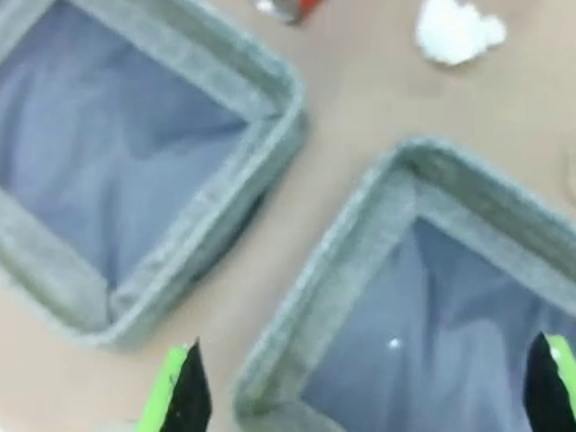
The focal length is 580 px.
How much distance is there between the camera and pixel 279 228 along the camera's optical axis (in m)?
0.42

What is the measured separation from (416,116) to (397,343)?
0.17 m

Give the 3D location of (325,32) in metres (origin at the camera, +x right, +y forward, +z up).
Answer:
(0.029, 0.452, 0.145)

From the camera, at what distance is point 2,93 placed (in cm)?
43.7

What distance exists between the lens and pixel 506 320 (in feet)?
1.33

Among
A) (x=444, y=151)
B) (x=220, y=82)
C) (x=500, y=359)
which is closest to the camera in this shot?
(x=444, y=151)

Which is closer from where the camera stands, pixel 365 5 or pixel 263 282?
pixel 263 282

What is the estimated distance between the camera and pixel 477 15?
16.56 inches

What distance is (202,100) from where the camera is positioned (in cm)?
43.6

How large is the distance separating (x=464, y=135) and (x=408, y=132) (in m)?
0.04

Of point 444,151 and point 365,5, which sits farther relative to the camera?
point 365,5

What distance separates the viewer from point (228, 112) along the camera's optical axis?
434 mm

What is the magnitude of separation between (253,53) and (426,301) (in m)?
0.21

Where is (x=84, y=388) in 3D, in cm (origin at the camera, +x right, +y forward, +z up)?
(-15.1, 40.4, -12.7)

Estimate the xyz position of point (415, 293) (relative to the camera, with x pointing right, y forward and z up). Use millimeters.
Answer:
(90, 410, -55)

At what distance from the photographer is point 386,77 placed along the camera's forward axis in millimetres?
445

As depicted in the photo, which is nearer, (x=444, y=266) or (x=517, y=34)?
(x=444, y=266)

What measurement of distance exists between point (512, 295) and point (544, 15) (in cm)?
24.5

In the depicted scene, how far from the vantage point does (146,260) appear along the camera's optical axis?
412 mm

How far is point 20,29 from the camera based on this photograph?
445 mm

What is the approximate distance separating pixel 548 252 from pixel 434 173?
9.9 cm

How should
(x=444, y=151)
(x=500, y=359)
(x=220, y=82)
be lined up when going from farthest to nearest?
(x=220, y=82) → (x=500, y=359) → (x=444, y=151)

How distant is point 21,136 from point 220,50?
17.2 centimetres
